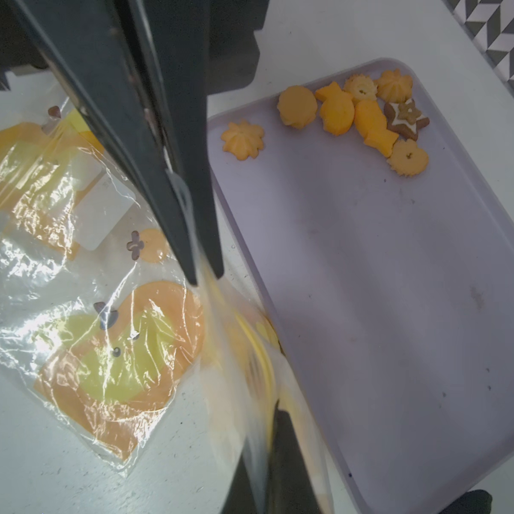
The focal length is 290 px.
The left/right gap between the gripper fingers and the lilac plastic tray at (420, 311) measures 7.0 inches right.
The lilac plastic tray at (420, 311) lies ahead of the gripper tips, along the gripper axis, by 6.9 inches.
